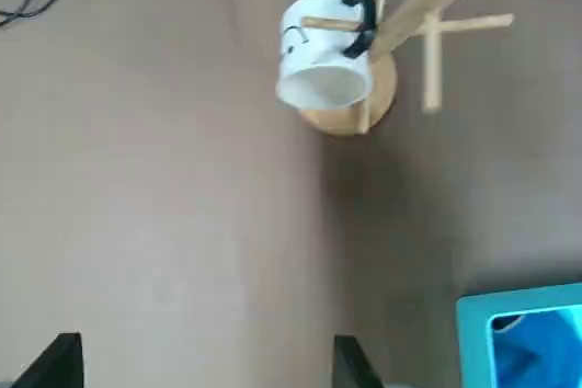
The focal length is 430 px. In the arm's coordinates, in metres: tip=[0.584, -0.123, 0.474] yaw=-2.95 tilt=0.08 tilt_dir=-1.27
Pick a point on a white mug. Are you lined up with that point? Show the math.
White mug: at (324, 59)
Spot straight below the gripper: (235, 221)
Gap right in the picture ≈ 0.088 m
Gap up in the picture ≈ 0.172 m
Picture right, in the arm's axes = (cos(yaw), sin(yaw)) = (cos(-2.95), sin(-2.95)) = (-0.982, -0.190)
Picture up, in the arm's axes = (-sin(yaw), cos(yaw)) = (0.190, -0.982)
Move = gap right × picture right + gap up × picture up = 0.088 × (-0.982, -0.190) + 0.172 × (0.190, -0.982) = (-0.054, -0.186) m
Target = tip + move = (0.584, -0.123) + (-0.054, -0.186) = (0.530, -0.309) m
Distance to move = √((-0.054)² + (-0.186)²) = 0.194 m
Lined up (within 0.02 m)? 0.194 ≥ 0.02, so no
